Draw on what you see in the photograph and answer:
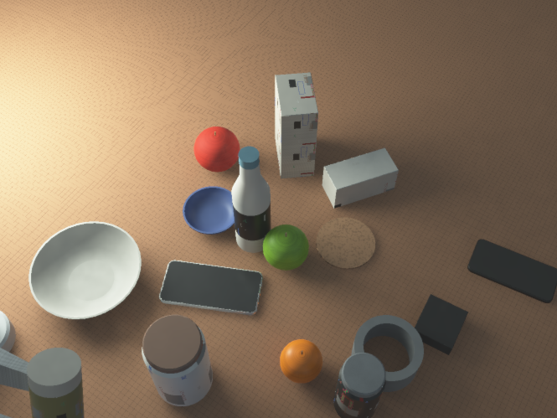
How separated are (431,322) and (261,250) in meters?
0.30

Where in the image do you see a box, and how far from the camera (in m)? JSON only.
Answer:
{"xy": [440, 323], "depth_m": 1.034}

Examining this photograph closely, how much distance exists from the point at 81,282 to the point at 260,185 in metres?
0.35

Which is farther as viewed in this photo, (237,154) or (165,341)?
(237,154)

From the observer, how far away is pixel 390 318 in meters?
1.02

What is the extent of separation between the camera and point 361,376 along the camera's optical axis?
0.88 metres

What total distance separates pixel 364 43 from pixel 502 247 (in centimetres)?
54.6

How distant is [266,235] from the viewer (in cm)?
109.2

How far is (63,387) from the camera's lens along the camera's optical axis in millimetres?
583

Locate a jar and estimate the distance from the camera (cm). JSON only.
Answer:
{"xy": [359, 388], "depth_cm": 87.3}

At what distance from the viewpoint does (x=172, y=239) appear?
1149 mm

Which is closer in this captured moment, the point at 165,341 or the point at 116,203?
the point at 165,341

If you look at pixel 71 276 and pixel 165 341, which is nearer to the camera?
pixel 165 341

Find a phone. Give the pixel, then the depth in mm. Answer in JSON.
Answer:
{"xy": [514, 270], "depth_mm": 1106}

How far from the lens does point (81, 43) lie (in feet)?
4.65

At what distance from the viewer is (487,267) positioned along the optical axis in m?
1.11

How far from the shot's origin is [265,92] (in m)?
1.34

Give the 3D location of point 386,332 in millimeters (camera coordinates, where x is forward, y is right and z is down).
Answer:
(1039, 168, 191)

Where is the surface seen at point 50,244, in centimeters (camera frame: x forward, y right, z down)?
(109.9, -37.3, 5.7)

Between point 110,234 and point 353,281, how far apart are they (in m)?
0.41
